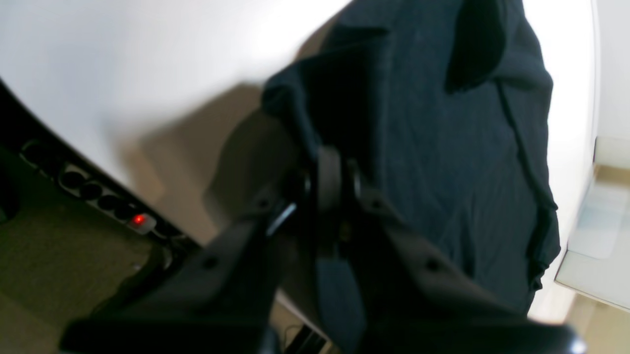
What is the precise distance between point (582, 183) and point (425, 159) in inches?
29.39

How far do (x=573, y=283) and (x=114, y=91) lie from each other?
3.147 feet

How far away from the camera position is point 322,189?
10.0 cm

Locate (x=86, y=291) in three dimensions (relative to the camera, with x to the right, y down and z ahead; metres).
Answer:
(-0.610, 0.292, 0.689)

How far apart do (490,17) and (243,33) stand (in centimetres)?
17.6

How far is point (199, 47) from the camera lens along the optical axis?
4.13 inches

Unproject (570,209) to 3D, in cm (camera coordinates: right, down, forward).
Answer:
(58.5, 6.9, 61.8)

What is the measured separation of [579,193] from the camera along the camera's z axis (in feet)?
2.17

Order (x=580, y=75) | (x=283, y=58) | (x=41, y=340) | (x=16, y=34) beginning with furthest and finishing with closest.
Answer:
(x=41, y=340)
(x=580, y=75)
(x=283, y=58)
(x=16, y=34)

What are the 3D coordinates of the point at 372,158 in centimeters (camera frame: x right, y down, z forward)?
(2.8, -1.2, 14.5)

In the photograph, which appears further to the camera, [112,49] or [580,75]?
[580,75]

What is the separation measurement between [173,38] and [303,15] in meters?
0.06

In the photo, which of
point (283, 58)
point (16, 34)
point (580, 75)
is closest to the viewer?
point (16, 34)

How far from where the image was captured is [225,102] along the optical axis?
0.12m

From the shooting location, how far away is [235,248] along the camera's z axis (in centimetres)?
6.8

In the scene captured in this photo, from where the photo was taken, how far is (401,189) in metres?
0.18

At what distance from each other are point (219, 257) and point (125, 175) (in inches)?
2.39

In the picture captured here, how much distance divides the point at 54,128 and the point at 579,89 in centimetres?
69.3

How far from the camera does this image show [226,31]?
0.11 metres

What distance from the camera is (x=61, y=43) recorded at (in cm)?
8.2

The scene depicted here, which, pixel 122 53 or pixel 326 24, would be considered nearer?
pixel 122 53

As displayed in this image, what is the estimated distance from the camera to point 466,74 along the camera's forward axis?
198 mm

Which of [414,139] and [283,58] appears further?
[414,139]
